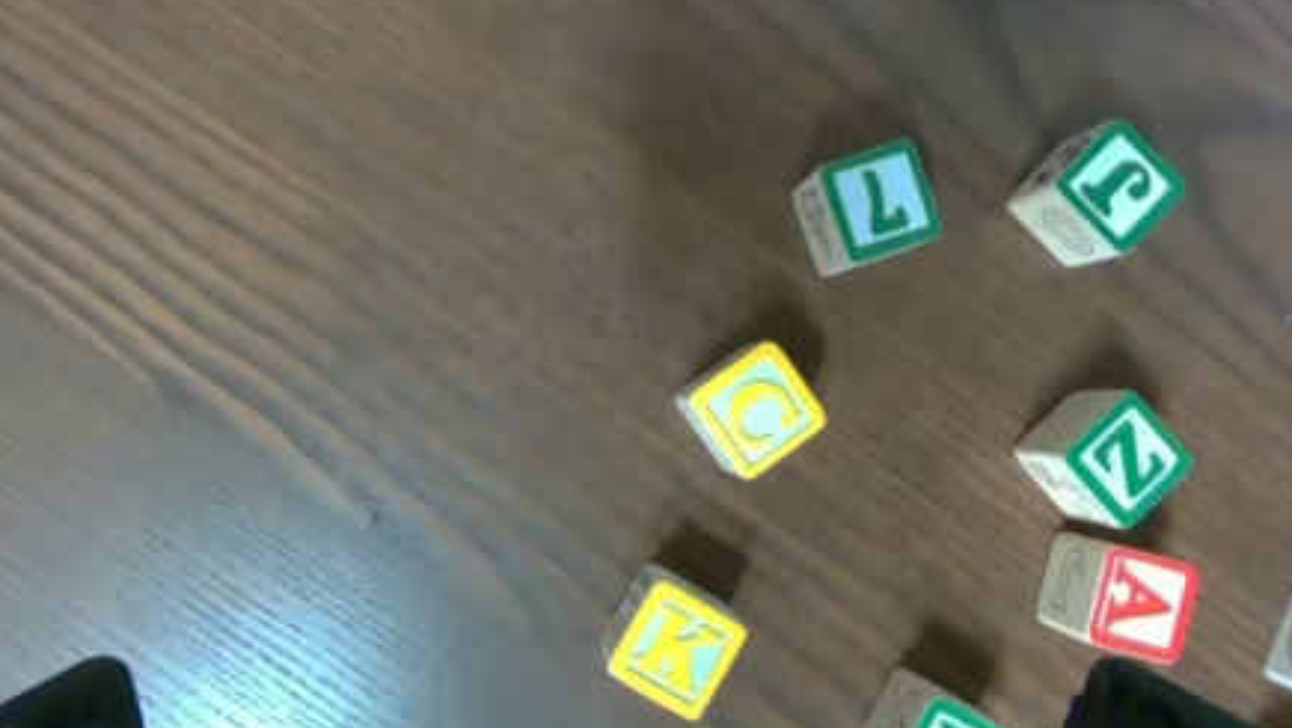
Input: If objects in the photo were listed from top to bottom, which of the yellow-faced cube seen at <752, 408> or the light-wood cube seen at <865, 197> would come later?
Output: the yellow-faced cube
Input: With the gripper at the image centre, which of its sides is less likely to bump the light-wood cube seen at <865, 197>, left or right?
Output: left
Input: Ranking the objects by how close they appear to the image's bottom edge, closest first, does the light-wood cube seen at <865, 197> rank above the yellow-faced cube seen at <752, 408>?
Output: no
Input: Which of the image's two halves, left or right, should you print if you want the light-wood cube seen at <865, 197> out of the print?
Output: left
